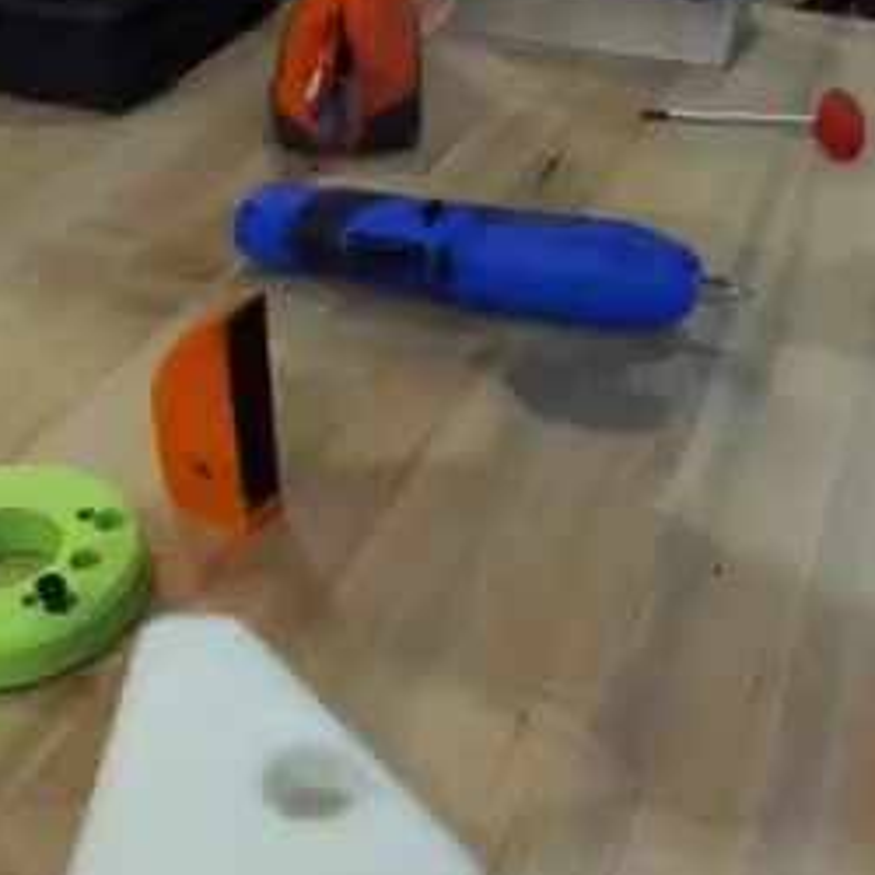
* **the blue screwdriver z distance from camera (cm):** 52.9
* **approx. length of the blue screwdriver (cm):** 23.1
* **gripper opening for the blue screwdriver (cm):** 4.3
